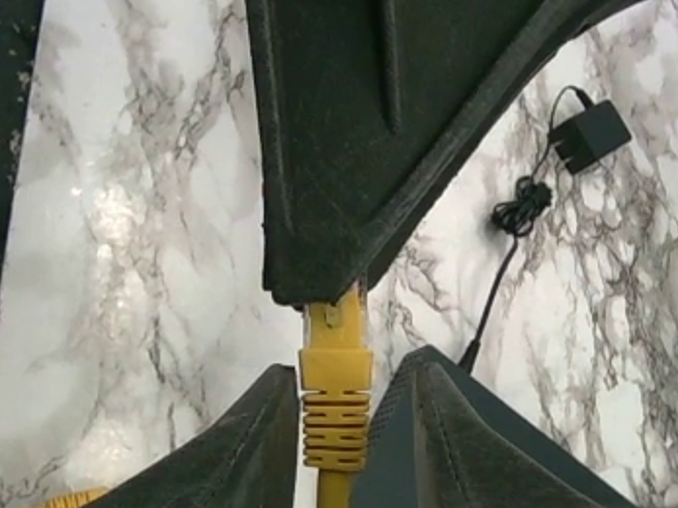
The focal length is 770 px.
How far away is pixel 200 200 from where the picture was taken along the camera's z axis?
0.388m

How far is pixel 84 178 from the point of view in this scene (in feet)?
1.200

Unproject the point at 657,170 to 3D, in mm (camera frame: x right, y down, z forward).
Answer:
(242, -63, 570)

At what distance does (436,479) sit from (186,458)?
0.104 feet

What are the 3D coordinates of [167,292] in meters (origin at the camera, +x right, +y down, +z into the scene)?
(-0.080, 0.018, 0.364)

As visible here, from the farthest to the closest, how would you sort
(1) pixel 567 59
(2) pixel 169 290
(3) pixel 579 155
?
(1) pixel 567 59
(3) pixel 579 155
(2) pixel 169 290

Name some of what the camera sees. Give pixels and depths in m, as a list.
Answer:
- yellow plug [337, 372]: 0.139 m

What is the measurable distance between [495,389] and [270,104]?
12.95 inches

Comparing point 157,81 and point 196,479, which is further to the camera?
point 157,81

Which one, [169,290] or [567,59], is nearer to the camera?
[169,290]

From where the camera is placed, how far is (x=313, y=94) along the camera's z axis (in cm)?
13.7

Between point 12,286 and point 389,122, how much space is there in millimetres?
251

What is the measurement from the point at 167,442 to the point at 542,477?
0.277 metres

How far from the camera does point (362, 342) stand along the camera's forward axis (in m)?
0.142

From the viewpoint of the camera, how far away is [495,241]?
0.469m

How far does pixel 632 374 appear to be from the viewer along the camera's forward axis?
485mm

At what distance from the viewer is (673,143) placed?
0.592 meters

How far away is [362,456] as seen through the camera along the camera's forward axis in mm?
138
